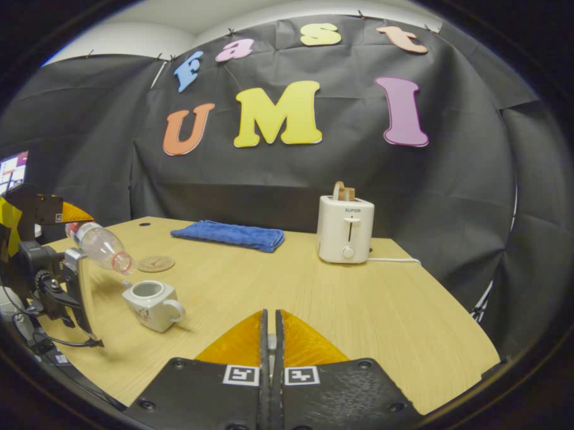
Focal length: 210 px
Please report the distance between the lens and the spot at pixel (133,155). About 85.8 centimeters
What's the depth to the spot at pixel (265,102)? About 67.1 centimeters
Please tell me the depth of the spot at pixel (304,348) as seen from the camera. About 8.5 centimeters
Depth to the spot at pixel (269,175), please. About 69.8 centimeters
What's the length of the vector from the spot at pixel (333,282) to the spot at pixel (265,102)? About 73.0 centimeters
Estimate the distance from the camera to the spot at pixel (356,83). About 53.7 centimeters
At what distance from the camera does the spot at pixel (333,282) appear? About 36.6 centimeters
